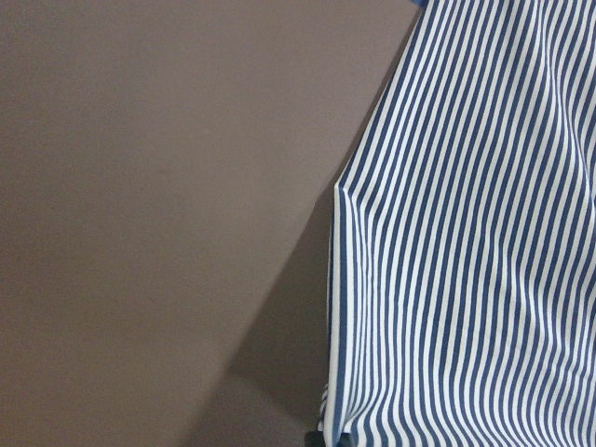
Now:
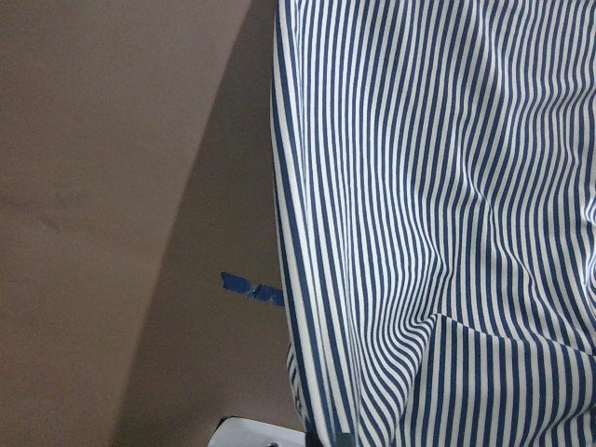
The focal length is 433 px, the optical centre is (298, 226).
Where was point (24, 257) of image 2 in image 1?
out of view
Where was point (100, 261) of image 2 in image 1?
out of view
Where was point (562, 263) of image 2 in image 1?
out of view
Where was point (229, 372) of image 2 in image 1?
out of view
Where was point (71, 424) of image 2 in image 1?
out of view
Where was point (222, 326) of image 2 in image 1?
out of view
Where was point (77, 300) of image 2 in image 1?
out of view
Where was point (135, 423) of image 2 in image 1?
out of view
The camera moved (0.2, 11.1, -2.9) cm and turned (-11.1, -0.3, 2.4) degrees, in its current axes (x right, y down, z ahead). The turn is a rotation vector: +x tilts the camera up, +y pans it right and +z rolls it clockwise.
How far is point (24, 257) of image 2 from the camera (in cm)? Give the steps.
Same point in image 1: out of view, so can't triangulate
Depth by eye ≈ 26.4 cm
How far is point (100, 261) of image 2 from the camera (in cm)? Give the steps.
Same point in image 1: out of view, so can't triangulate
Depth by eye ≈ 27.1 cm
